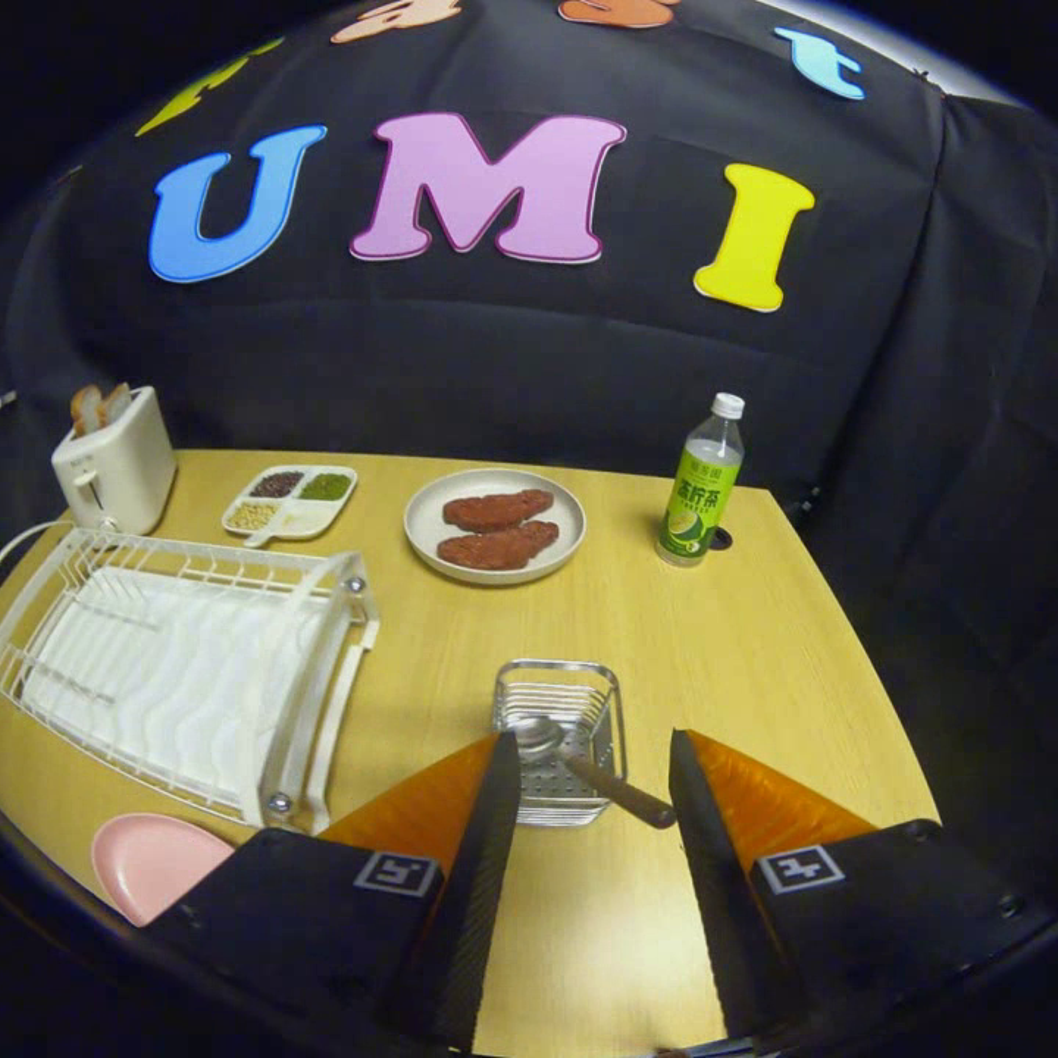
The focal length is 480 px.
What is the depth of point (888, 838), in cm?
6.3
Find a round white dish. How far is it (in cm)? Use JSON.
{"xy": [495, 526], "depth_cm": 51.1}
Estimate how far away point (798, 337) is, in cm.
68.2
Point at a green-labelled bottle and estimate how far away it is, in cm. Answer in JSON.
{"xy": [703, 482], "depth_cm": 46.0}
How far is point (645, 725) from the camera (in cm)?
35.4
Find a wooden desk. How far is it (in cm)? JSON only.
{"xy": [735, 647], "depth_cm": 43.8}
